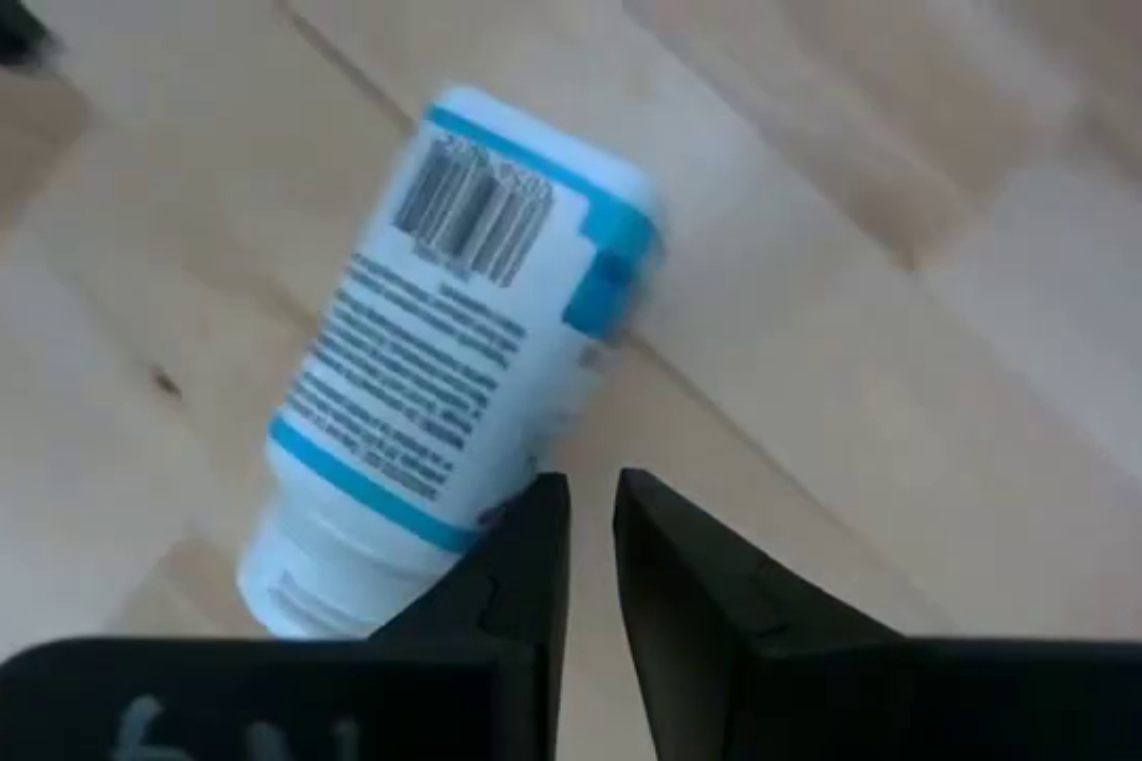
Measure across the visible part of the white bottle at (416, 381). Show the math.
Real size ~ 3.6 cm
Edges: (319, 332), (547, 447)
Apparent size = sqrt((547 - 319)**2 + (447 - 332)**2) = 255 px
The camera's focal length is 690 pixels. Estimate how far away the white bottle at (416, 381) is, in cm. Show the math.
Distance = focal length * real size / apparent size = 690 * 3.6 / 255 = 9.7 cm
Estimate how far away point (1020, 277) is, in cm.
12.8
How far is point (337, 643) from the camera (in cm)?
3.6
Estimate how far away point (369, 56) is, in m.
0.138
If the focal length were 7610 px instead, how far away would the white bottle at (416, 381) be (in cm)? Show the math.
Distance = focal length * real size / apparent size = 7610 * 3.6 / 255 = 107.4 cm
